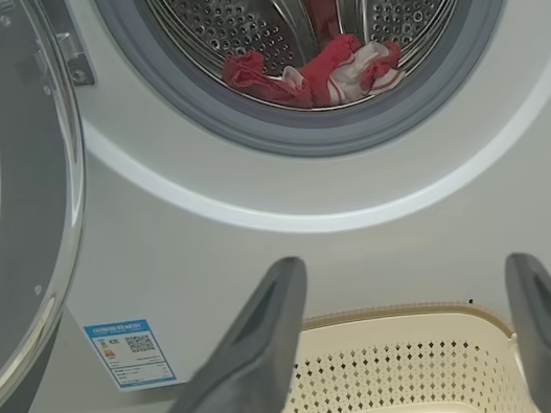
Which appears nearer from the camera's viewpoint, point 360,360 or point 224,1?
point 360,360

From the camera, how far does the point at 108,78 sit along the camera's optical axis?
43.6 cm

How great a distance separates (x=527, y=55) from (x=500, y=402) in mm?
319

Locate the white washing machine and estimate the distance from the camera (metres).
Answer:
[376,210], 0.484 metres

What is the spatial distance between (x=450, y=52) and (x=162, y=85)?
0.234m

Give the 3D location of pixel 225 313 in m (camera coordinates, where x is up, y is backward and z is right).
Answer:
(-0.109, -0.549, -0.047)

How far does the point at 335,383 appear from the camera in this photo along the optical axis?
0.523 metres

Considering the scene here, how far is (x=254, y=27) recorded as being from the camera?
0.739 m

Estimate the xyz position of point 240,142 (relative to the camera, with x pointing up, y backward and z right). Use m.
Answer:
(0.053, -0.461, -0.028)

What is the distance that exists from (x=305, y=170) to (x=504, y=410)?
0.944 feet

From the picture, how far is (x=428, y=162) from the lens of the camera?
0.459m

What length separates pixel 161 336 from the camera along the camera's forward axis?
571 mm

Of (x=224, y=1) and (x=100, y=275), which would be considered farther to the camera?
(x=224, y=1)

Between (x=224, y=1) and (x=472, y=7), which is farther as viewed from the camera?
(x=224, y=1)

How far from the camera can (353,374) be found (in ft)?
1.705

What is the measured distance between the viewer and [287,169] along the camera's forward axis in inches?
18.76

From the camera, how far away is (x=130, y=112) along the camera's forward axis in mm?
452

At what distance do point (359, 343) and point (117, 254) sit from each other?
23.9cm
